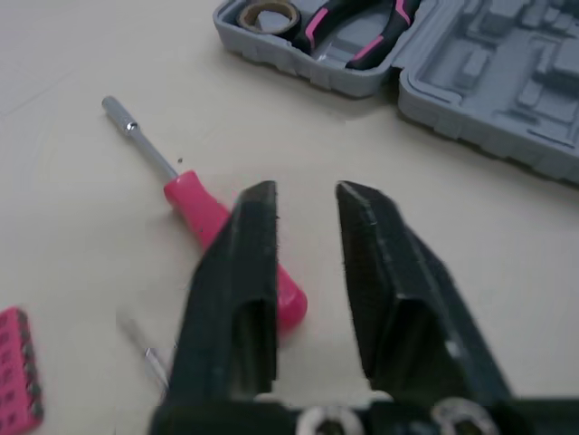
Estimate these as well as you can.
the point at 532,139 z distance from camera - 175 millimeters
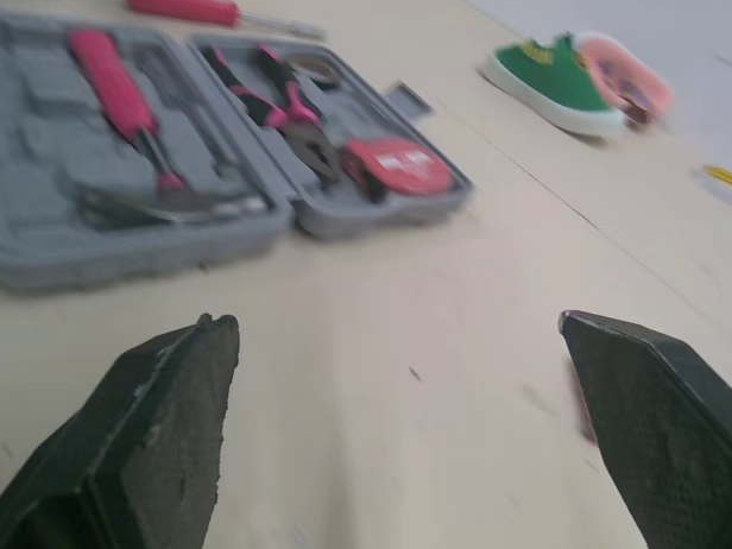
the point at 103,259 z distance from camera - 175 millimeters
